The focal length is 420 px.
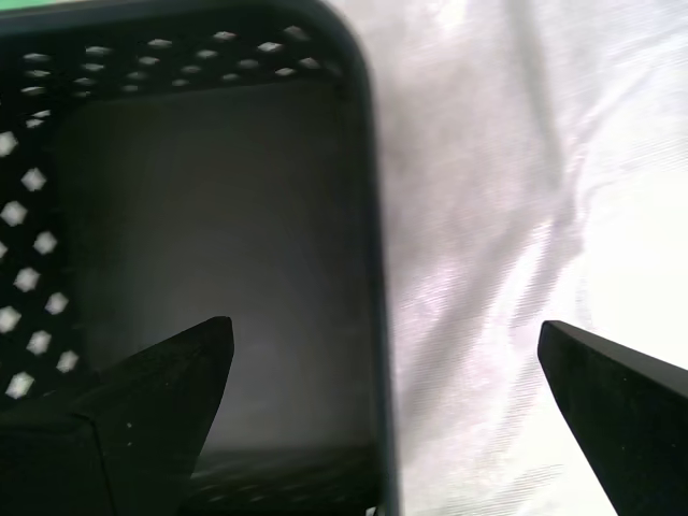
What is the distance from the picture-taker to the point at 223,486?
0.184 meters

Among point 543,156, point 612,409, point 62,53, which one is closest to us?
point 612,409

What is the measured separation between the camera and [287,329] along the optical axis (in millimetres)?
171

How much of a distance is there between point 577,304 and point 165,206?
0.167 meters

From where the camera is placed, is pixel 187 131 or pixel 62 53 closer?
pixel 62 53

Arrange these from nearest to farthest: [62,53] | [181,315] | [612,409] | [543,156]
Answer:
[612,409]
[62,53]
[543,156]
[181,315]

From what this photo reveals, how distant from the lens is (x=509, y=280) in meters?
0.161

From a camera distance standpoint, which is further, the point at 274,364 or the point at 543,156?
the point at 274,364

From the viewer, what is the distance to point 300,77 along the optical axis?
15.1 centimetres

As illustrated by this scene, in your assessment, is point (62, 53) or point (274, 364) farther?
point (274, 364)

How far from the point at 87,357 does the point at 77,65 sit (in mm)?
117

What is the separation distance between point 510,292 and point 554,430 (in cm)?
6.2

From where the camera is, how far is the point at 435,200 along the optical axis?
0.158 metres

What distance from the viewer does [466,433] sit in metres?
0.173

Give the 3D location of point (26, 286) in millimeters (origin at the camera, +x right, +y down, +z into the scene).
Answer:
(-120, 10, 152)

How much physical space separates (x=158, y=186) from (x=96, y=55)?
0.053 meters

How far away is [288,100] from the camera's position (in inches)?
6.13

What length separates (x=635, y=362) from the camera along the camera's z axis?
0.078 meters

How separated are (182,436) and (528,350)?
0.134m

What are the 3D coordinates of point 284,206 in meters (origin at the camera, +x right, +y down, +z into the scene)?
(-0.026, -0.021, 0.163)

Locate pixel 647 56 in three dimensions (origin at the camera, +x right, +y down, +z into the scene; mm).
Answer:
(104, -72, 144)

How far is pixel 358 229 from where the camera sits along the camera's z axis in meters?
0.162

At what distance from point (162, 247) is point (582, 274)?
166 millimetres
